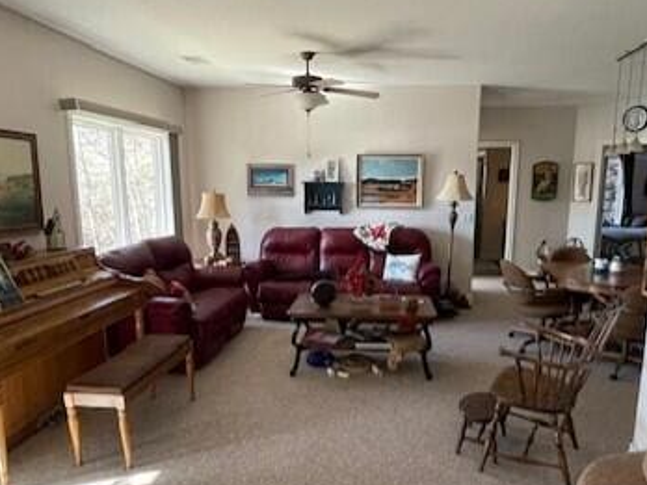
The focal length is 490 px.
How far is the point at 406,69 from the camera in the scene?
4.91 metres

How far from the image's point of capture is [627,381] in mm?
3531

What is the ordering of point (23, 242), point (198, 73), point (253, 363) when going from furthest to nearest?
point (198, 73)
point (253, 363)
point (23, 242)

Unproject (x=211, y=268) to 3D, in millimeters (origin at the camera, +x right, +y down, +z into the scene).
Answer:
(-1145, 294, 5124)

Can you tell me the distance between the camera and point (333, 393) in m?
3.43

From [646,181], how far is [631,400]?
410 cm

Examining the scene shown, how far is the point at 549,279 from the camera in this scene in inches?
183

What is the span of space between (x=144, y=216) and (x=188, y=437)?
128 inches

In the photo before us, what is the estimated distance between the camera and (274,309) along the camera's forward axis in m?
5.20

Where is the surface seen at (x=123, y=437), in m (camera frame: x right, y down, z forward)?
(-1.02, 1.02, 2.52)

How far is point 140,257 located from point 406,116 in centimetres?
335

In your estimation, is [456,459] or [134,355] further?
[134,355]

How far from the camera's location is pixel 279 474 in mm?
2460

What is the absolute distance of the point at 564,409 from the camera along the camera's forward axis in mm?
2317

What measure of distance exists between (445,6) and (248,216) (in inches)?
146

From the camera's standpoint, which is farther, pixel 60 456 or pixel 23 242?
pixel 23 242

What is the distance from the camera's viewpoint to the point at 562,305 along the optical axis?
4275 millimetres

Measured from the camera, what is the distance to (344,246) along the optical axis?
567 cm

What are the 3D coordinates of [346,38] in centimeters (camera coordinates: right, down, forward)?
(20, -156, 389)

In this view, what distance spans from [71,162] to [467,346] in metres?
3.72

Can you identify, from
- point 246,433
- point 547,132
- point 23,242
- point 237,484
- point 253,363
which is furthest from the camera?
point 547,132

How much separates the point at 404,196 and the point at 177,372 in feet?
11.0
